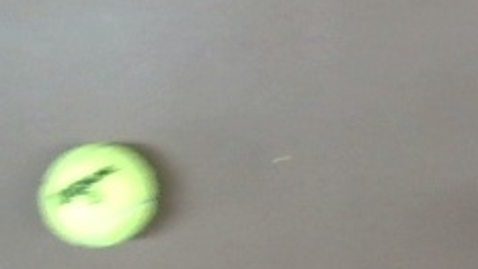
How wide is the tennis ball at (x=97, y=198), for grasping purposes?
~75 millimeters

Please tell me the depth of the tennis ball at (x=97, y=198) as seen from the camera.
~507 millimeters

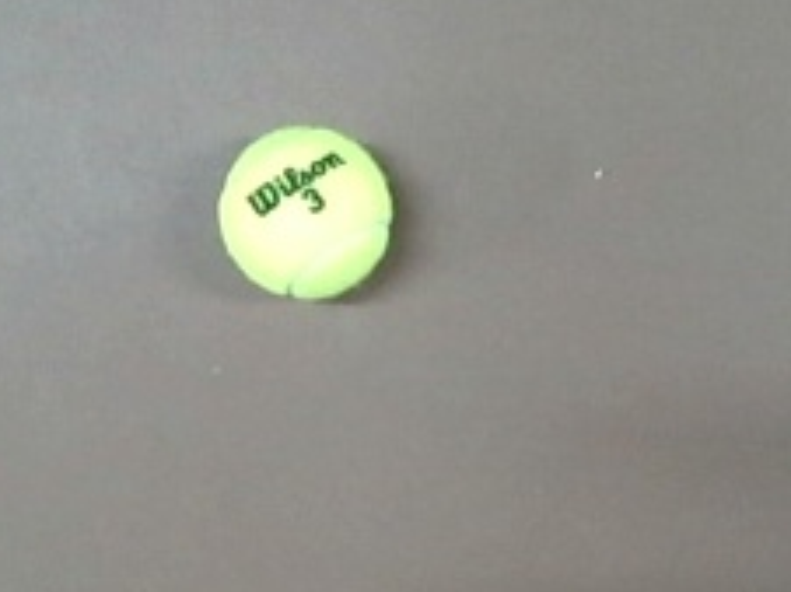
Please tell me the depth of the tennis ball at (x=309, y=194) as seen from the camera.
~522 millimeters

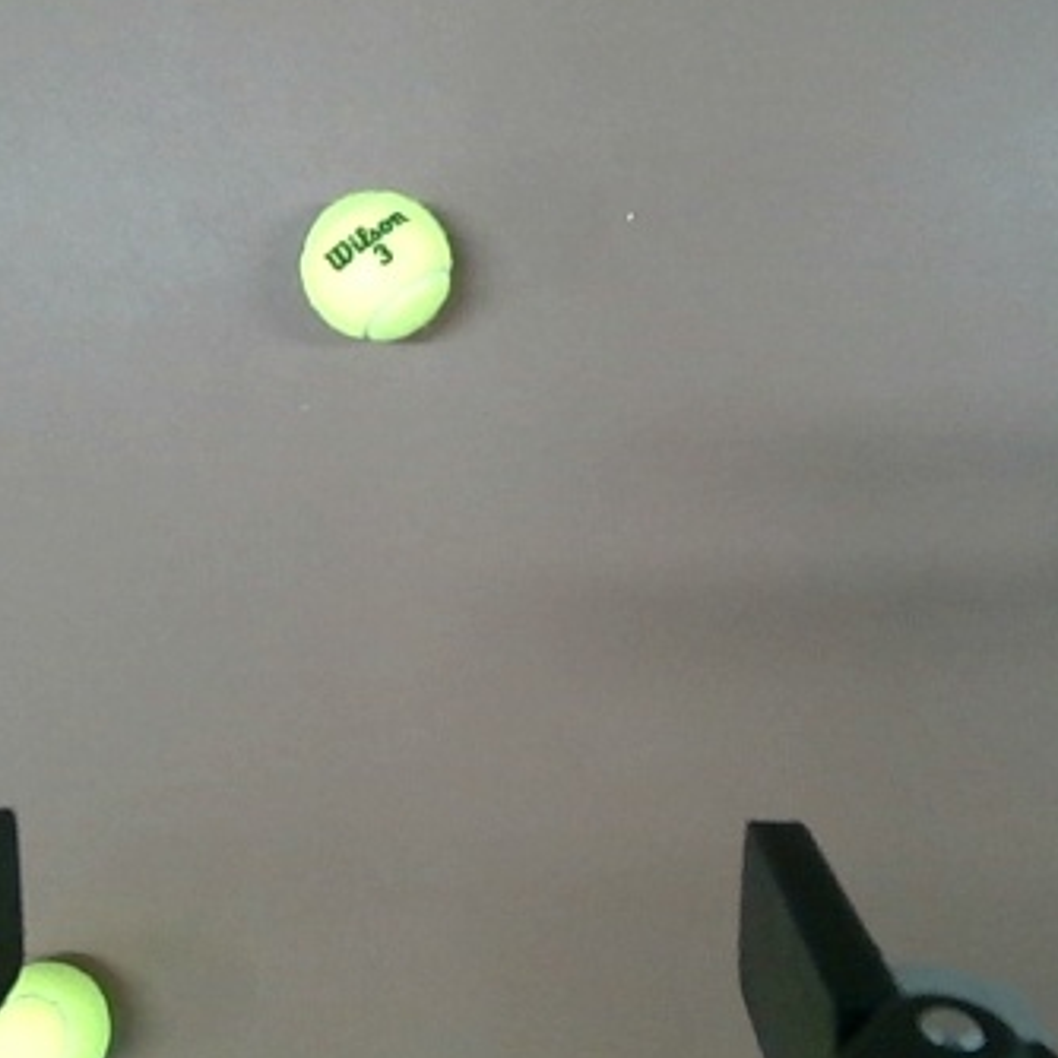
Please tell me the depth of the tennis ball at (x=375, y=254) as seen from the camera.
~542 millimeters

